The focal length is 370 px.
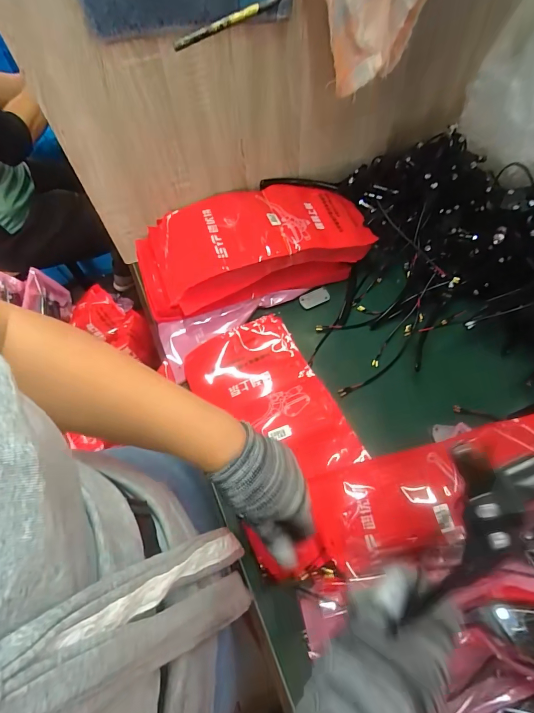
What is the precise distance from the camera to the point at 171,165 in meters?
0.583

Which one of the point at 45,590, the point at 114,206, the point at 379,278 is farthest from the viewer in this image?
the point at 379,278

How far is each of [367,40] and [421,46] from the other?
0.131 meters

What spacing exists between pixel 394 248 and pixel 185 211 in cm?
36.3

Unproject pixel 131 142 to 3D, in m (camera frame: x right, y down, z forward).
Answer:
(-0.194, -0.306, 0.536)

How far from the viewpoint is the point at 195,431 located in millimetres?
331

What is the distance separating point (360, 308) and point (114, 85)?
1.528ft

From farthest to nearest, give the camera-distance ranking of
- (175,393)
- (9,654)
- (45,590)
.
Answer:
1. (175,393)
2. (45,590)
3. (9,654)

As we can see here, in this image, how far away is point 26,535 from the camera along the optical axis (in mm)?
132

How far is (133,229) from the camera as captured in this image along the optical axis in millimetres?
627

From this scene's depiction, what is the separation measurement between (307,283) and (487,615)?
493 millimetres

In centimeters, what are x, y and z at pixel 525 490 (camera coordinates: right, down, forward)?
(18.1, 9.4, 26.2)

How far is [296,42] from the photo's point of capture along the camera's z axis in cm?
48.8

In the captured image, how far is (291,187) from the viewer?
25.92 inches

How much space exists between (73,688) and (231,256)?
52.1 cm

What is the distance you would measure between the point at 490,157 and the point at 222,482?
2.302 feet

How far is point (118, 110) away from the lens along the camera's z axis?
1.617 ft

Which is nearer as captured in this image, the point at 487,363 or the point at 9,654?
the point at 9,654

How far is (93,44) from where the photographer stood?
42.4cm

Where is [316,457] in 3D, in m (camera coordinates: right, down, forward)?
(0.064, 0.132, 0.492)

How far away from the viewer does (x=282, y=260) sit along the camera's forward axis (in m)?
0.578

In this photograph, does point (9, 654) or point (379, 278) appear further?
point (379, 278)

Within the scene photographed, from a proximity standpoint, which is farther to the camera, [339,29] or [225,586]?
[339,29]
